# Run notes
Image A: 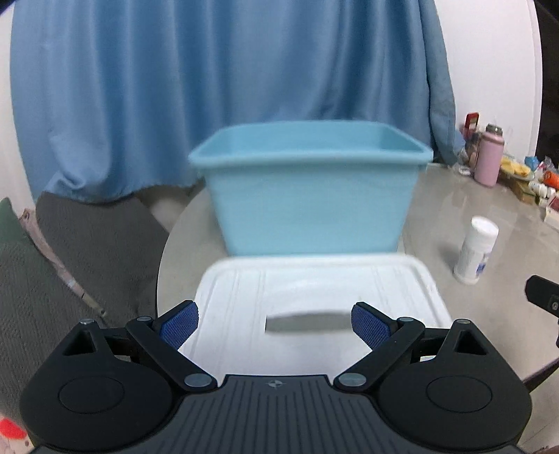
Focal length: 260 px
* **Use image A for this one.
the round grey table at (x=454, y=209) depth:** 507 millimetres
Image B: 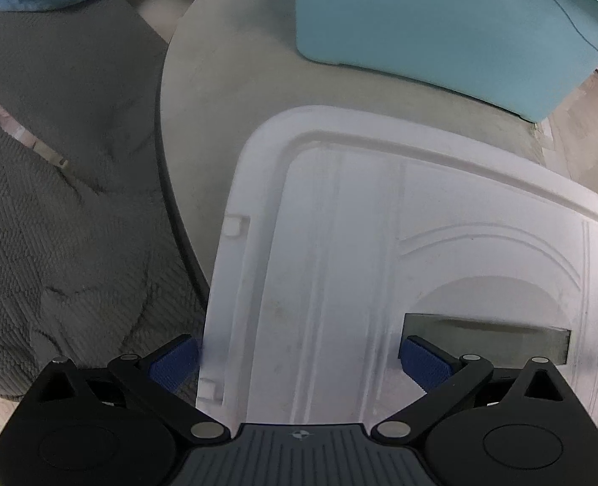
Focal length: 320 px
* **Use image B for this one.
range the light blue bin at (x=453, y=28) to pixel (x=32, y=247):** 644 millimetres
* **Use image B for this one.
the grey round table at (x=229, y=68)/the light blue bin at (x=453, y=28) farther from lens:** the grey round table
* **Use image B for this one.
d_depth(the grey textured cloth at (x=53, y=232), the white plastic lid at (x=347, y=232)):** 284 millimetres
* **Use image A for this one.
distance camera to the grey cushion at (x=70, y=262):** 516 millimetres
